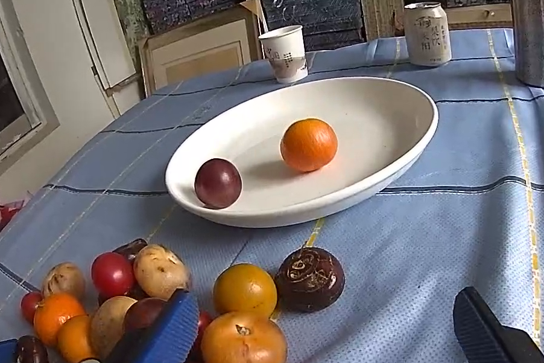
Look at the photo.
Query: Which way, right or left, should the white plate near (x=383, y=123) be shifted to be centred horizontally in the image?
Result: Left.
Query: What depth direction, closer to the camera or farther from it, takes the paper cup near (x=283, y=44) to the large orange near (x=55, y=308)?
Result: Closer.
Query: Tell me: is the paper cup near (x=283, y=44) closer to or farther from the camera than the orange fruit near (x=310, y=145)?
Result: Farther.
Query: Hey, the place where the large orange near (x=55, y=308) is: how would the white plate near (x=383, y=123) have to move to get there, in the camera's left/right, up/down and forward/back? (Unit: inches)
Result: Left by 10 inches, down by 6 inches and back by 6 inches.
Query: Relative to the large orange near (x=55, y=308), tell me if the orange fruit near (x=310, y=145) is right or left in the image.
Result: Right.
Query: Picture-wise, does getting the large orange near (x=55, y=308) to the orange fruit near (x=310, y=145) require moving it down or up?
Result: Up.
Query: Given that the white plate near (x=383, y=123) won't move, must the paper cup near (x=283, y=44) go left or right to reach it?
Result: Right.
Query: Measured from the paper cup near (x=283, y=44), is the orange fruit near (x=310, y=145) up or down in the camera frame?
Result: Down.
